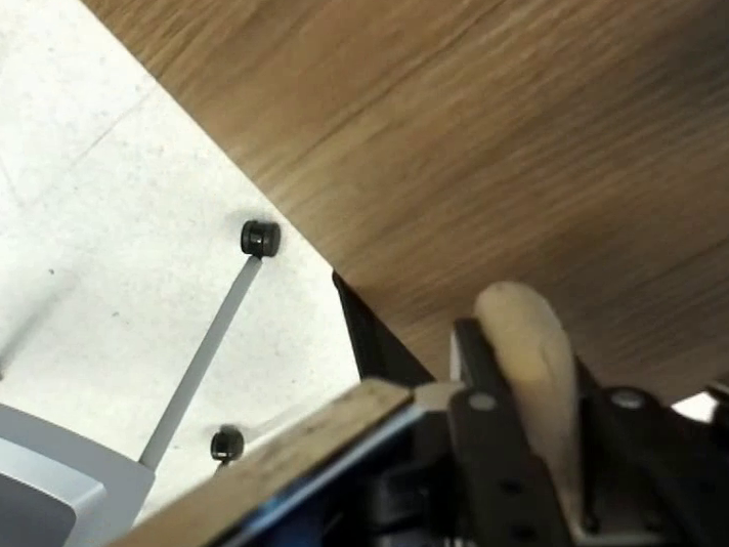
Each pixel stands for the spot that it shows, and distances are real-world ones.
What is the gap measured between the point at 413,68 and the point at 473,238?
2.18 inches

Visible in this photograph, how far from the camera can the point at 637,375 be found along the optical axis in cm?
24.7

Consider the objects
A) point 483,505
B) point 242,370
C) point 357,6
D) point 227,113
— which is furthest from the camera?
point 242,370

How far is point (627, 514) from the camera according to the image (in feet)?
0.345

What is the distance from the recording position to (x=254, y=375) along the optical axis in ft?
4.066

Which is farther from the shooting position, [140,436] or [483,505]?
[140,436]

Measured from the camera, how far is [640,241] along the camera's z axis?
0.221 metres

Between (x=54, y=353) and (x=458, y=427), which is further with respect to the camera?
(x=54, y=353)

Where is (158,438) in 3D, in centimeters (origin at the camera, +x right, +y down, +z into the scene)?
(-22.7, 18.3, 83.1)

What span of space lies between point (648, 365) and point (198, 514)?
0.187 meters

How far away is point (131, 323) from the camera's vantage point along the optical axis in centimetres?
122.5

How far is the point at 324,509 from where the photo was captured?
0.102 metres

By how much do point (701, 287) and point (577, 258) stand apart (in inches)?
1.51

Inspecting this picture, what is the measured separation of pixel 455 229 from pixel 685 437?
0.128 meters

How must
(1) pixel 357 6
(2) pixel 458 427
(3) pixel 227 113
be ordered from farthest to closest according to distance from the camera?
(3) pixel 227 113 > (1) pixel 357 6 > (2) pixel 458 427

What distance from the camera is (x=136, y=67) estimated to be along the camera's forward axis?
0.971 m

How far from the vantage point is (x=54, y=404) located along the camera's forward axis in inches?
53.97

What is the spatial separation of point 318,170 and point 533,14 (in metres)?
0.076

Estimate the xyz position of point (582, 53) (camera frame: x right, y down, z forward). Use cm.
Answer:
(5.7, -5.8, 19.7)

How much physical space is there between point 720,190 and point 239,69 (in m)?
0.141

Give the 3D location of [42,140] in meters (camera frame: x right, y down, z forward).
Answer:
(-0.448, -0.184, 1.068)

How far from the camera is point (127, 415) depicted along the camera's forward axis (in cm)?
135.0
